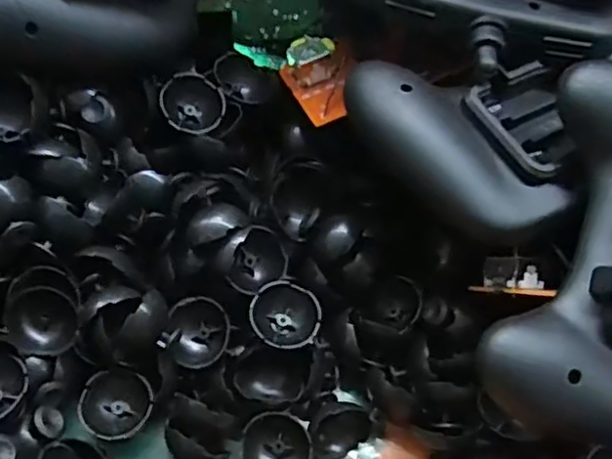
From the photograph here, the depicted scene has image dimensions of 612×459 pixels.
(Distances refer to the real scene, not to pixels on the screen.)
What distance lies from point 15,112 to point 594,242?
218 millimetres

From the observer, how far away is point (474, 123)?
0.795 ft

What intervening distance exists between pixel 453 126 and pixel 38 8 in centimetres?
15.7

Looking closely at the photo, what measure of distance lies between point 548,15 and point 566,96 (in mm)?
46

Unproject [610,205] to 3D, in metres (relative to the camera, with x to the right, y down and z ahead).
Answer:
(0.098, -0.007, 0.226)

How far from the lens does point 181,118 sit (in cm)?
28.5

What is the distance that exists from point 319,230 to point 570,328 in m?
0.103

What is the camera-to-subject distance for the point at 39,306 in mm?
239

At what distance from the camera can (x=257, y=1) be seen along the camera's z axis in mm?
298

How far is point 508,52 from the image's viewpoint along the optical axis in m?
0.251

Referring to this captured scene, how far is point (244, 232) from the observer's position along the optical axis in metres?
0.253

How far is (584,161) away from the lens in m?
0.231

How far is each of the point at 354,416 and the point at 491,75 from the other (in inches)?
5.42

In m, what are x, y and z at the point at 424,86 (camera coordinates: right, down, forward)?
(0.042, -0.051, 0.248)

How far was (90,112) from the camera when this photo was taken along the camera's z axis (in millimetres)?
265

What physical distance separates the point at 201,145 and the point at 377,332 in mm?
107

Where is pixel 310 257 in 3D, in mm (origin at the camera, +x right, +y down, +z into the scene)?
(1, 12, 277)

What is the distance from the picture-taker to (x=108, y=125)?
278mm
